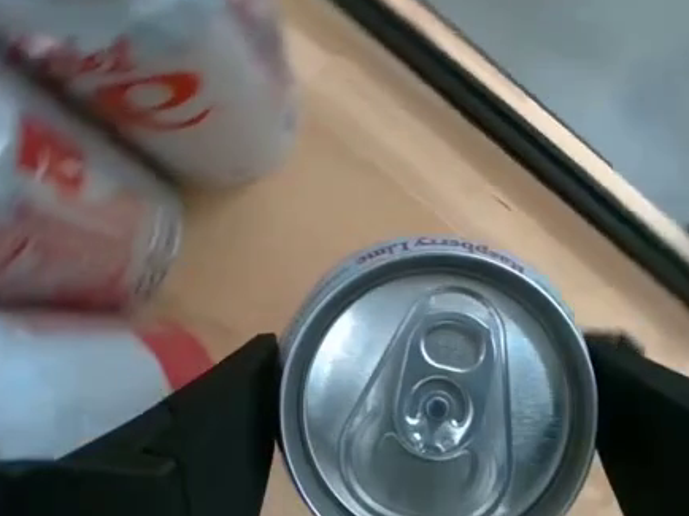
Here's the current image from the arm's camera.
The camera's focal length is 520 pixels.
[request] Seen by the camera, which item is not farther right, the white-and-red canned beverage at (x=29, y=219) or the silver canned beverage at (x=438, y=385)? Return JSON.
[reply] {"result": "the white-and-red canned beverage"}
[request] If the silver canned beverage at (x=438, y=385) is handed over to where the white-and-red canned beverage at (x=29, y=219) sits, which way does it travel in the image, right or left? Return JSON.
[reply] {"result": "left"}
